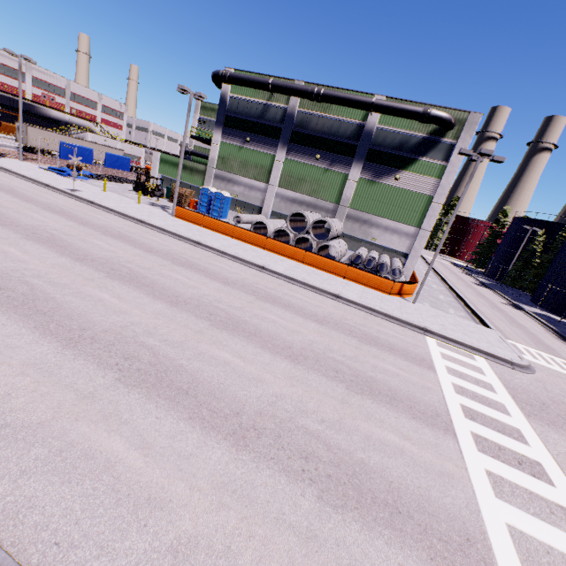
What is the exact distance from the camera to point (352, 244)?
1150 inches

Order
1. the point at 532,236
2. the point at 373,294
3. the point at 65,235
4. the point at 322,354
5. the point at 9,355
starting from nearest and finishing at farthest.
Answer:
the point at 9,355, the point at 322,354, the point at 65,235, the point at 373,294, the point at 532,236

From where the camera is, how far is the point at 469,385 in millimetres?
11141

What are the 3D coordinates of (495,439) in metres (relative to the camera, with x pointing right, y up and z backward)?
(6.30, -4.62, -8.38)

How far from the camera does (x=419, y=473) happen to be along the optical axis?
642 centimetres

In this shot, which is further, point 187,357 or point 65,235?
point 65,235

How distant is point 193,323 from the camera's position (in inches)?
385

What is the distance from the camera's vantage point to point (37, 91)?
62094mm

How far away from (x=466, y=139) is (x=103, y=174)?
43.8 m

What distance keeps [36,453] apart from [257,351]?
222 inches

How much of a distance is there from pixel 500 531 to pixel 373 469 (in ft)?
8.47

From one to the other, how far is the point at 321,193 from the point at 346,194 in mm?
2568

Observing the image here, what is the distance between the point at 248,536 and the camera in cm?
438

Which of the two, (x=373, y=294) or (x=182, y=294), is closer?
(x=182, y=294)

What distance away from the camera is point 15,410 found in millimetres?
5211

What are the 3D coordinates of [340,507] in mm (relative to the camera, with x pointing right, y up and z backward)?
(1048, -4119, -5199)

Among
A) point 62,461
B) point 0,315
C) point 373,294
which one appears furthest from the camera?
point 373,294

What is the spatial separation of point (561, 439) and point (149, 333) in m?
13.7

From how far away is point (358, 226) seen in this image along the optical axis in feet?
93.7

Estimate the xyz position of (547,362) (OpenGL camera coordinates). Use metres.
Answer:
(15.55, -4.65, -16.61)

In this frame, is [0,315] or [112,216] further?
[112,216]

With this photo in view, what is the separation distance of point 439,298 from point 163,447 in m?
26.4

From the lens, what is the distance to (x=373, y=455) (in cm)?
653
